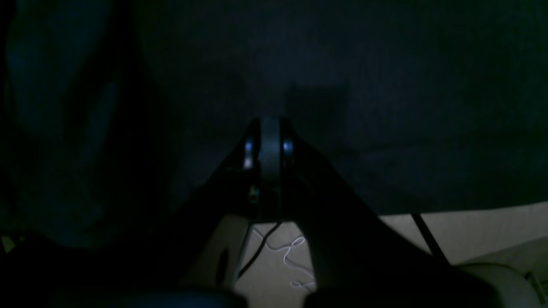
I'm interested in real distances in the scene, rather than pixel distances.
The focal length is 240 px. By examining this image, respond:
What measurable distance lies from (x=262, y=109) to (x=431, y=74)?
0.313ft

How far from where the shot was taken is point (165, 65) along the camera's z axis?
0.465 feet

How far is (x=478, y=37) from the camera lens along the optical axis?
115mm

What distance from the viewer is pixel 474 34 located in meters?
0.115

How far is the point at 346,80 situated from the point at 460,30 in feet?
0.190

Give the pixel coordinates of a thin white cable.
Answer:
(285, 260)

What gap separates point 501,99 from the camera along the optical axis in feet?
0.415

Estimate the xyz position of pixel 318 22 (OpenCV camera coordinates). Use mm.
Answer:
(23, -68, 121)

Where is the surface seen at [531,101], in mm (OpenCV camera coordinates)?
(140, -29, 125)

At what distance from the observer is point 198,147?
164 millimetres

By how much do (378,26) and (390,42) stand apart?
0.010 m

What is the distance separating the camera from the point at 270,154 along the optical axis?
8.6cm

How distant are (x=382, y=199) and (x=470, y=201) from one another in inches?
2.25

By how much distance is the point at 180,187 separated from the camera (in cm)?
18.2

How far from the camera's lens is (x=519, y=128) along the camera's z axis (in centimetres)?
13.2
